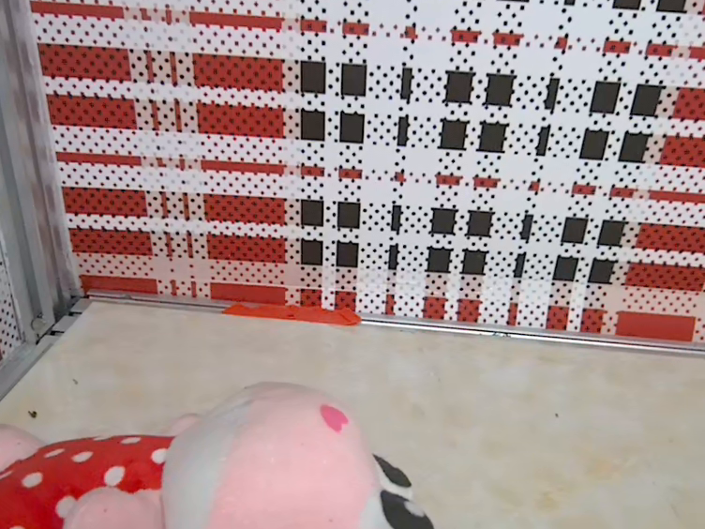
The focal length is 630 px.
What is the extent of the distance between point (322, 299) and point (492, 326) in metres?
0.154

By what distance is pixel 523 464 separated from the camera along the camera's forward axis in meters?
0.369

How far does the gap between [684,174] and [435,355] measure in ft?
0.793

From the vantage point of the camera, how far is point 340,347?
47.3 centimetres

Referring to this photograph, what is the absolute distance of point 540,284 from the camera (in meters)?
0.551

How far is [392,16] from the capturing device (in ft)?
1.545

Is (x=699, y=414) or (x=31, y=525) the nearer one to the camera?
(x=31, y=525)

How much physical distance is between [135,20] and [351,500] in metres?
0.380

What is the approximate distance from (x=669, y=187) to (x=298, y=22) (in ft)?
1.029

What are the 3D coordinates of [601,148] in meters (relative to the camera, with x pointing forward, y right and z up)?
(0.499, 0.197, 0.083)

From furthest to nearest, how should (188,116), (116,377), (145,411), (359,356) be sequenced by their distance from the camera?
(188,116) > (359,356) > (116,377) > (145,411)

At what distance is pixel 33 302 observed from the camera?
0.536 metres

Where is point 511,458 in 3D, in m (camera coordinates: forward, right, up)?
(0.373, 0.097, -0.111)

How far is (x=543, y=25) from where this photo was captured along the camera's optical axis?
1.526ft

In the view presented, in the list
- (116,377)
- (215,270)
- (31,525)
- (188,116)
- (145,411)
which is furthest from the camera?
(215,270)

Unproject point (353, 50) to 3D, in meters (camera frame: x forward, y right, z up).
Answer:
(0.482, 0.003, 0.146)

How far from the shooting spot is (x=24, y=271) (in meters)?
0.525

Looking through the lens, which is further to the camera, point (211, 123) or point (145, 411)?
point (211, 123)

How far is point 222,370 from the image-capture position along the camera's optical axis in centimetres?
44.3

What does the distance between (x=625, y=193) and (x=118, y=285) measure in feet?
1.443

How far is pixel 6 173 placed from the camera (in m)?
0.492

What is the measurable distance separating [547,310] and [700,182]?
0.154 metres

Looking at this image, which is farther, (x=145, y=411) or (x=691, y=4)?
(x=691, y=4)
